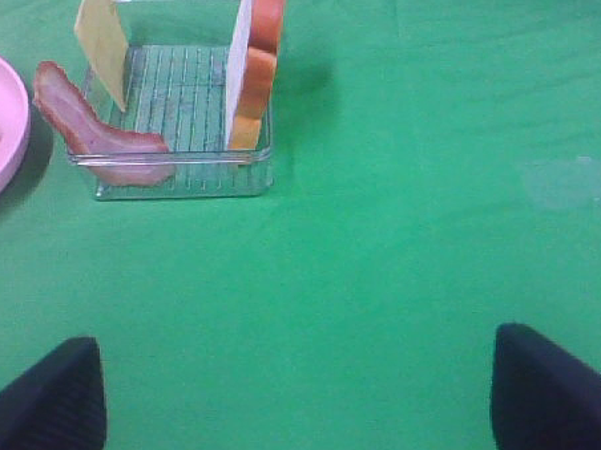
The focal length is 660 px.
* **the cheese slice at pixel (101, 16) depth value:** 50.2 centimetres.
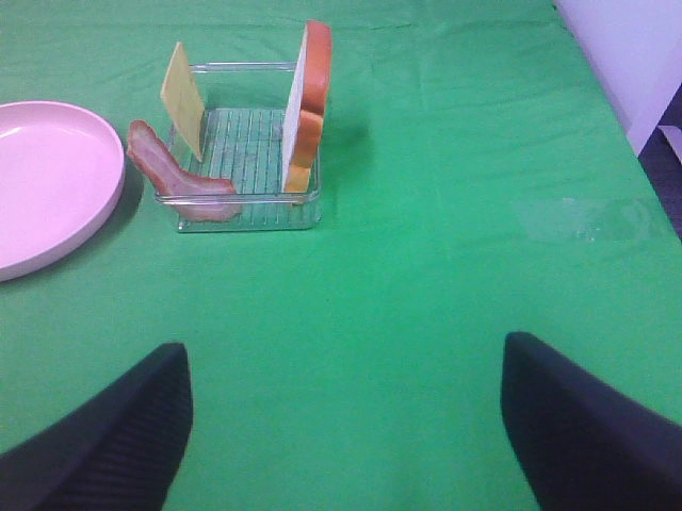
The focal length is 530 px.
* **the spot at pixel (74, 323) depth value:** 40.3 centimetres.
